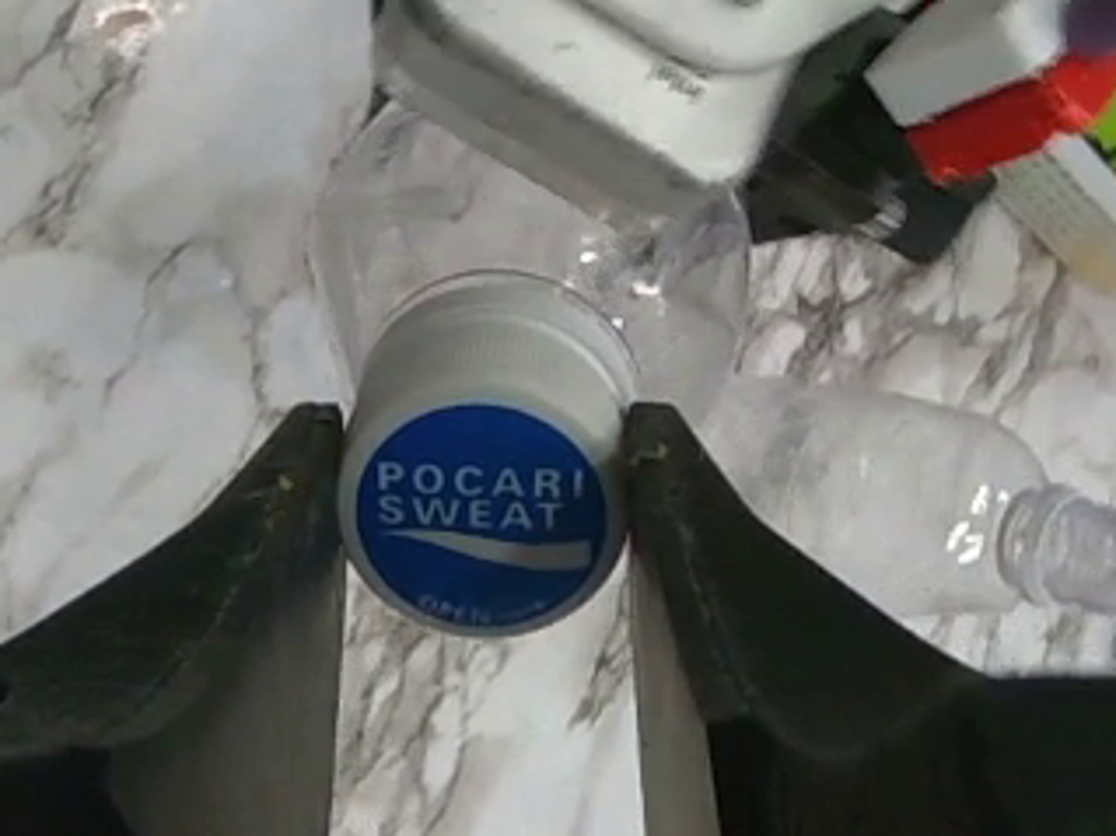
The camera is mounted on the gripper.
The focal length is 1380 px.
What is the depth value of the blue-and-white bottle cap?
13.3cm, roughly.
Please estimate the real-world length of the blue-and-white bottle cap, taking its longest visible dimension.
I make the blue-and-white bottle cap about 3.8cm.
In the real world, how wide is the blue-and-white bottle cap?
Something like 2.6cm.
